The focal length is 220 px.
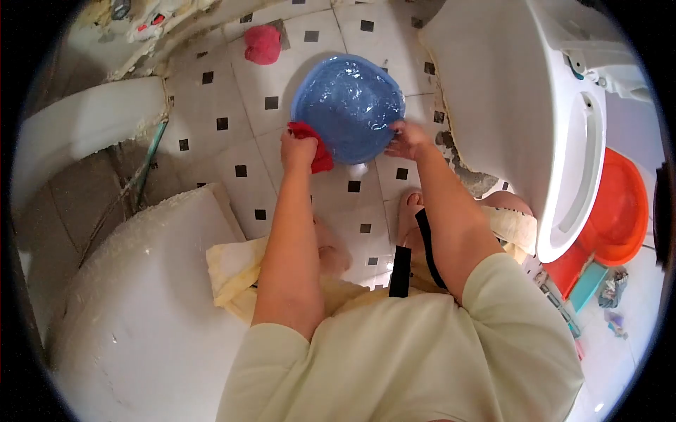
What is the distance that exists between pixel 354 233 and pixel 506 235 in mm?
487

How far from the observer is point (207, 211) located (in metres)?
0.41

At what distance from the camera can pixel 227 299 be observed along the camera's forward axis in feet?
0.91

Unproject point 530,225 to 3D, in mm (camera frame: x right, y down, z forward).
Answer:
(303, 15, 244)

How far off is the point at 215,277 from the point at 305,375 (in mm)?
206

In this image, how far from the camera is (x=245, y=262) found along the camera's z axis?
0.945ft

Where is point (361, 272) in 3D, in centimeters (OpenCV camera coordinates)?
(7.7, 20.9, 77.9)

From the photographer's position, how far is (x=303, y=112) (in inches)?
17.63

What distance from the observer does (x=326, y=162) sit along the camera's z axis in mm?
444

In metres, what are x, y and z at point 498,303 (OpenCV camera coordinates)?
(0.154, 0.086, 0.157)

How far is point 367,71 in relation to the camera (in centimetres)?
40.7

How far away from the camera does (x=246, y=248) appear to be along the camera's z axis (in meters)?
0.30

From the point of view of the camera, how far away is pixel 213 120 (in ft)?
1.61

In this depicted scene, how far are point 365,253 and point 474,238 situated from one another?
1.682 feet

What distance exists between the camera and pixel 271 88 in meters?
0.47

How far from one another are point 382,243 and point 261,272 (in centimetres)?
52.8

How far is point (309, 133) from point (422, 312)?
35.7 centimetres
